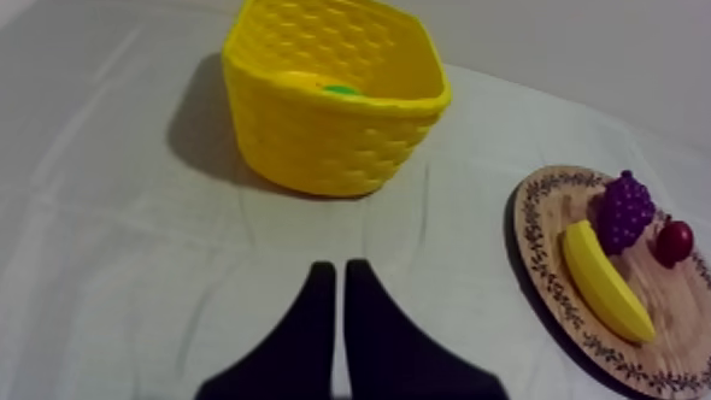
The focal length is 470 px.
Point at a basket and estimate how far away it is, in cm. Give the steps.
Pixel: (328, 128)
Endpoints: (222, 56), (431, 130)
Size in pixels = √((431 − 222)² + (130 − 56)²) = 222 px
Actual size ≈ 17.3 cm
Distance = focal length × actual size ÷ size in pixels = 470 × 17.3 ÷ 222 = 36.6 cm
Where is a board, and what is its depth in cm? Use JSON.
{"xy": [701, 307], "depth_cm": 40.5}
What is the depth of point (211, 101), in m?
0.48
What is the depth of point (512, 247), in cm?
42.7
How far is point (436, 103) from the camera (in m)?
0.35
